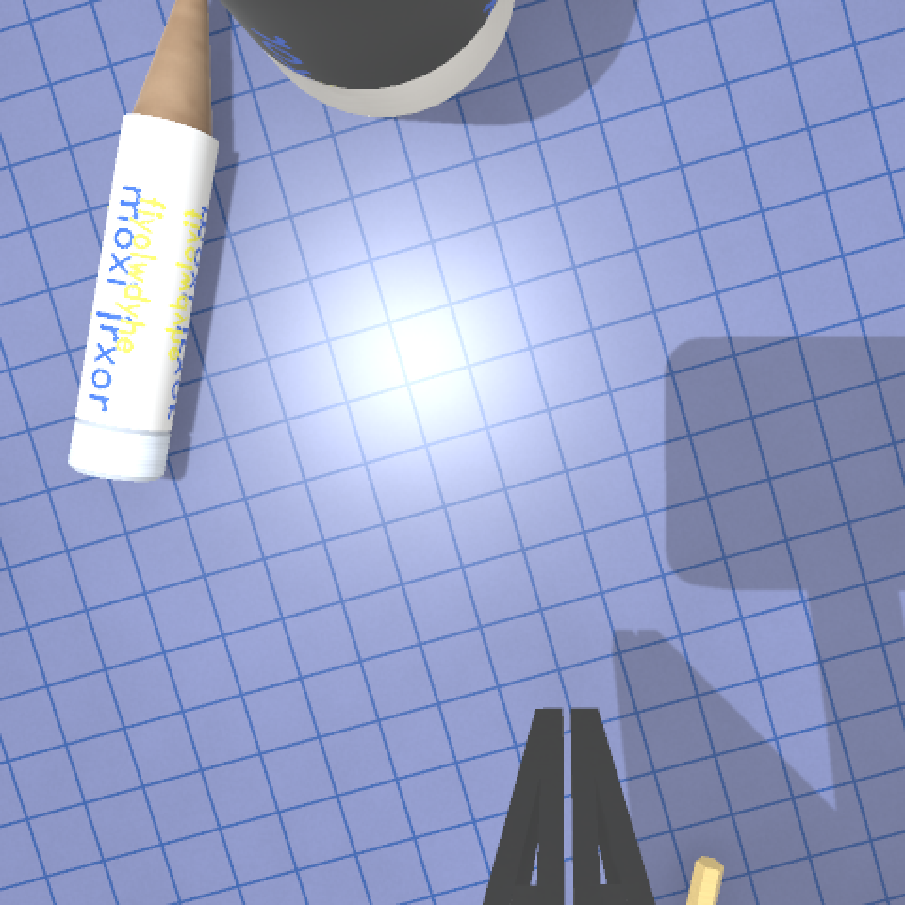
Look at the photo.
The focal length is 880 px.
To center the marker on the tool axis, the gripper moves seventy-two millimetres to the left and forty-three millimetres up.
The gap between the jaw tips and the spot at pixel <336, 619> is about seventy-five millimetres.
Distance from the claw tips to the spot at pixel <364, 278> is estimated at ninety-six millimetres.
